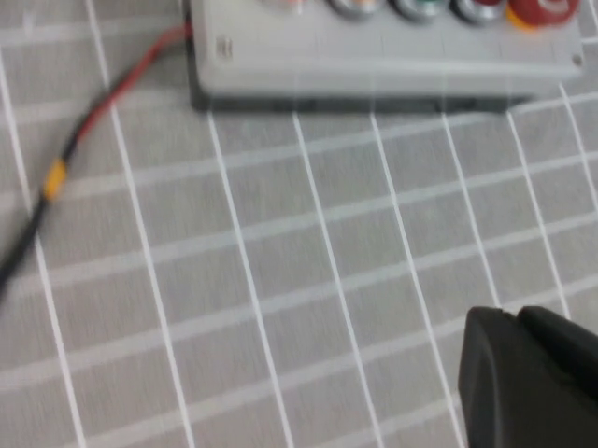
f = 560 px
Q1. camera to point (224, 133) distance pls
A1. 308 millimeters

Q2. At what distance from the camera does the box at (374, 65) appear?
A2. 266 millimeters

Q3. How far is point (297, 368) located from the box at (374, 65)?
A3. 158 millimeters

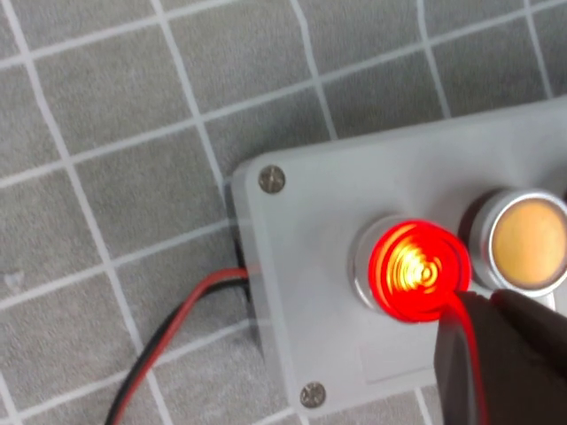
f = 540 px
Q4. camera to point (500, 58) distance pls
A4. 219 millimeters

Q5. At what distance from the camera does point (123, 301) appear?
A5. 196 millimeters

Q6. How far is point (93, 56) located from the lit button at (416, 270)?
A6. 136 millimeters

